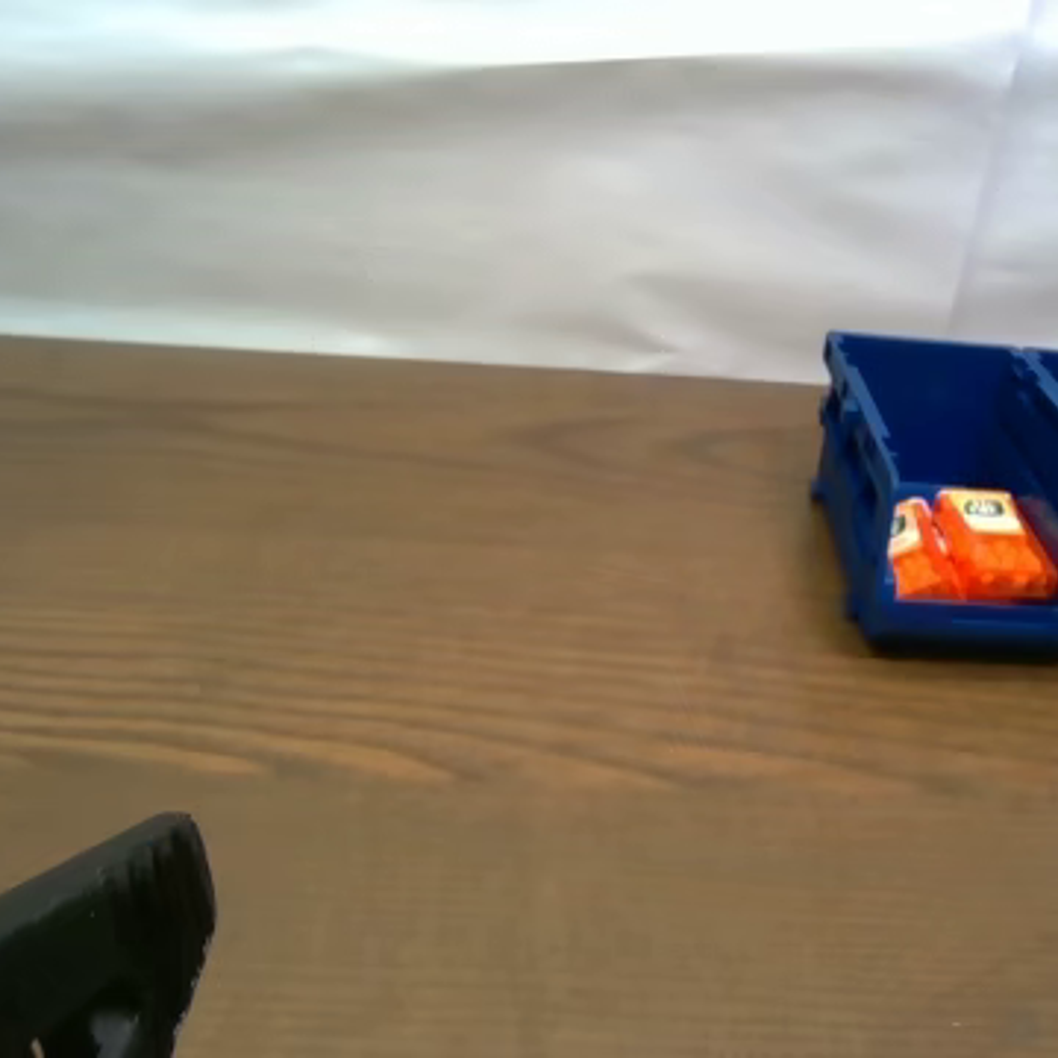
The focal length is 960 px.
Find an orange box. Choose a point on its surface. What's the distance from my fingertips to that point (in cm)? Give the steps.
Where the fingertips would meet: pixel (651, 884), depth ≈ 9.6 cm
Orange box: pixel (1006, 571), depth ≈ 38.5 cm
Forward = object depth − fingertip depth = 38.5 − 9.6 = 28.9 cm
Right of the fingertips ≈ 14.4 cm
Down from the fingertips ≈ -2.0 cm
Total distance = √(forward² + right² + down²) = √(28.9² + 14.4² + (-2.0)²) = 32.4 cm
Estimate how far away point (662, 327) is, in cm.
58.6
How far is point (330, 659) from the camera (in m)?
0.363
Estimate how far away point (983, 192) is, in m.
0.543
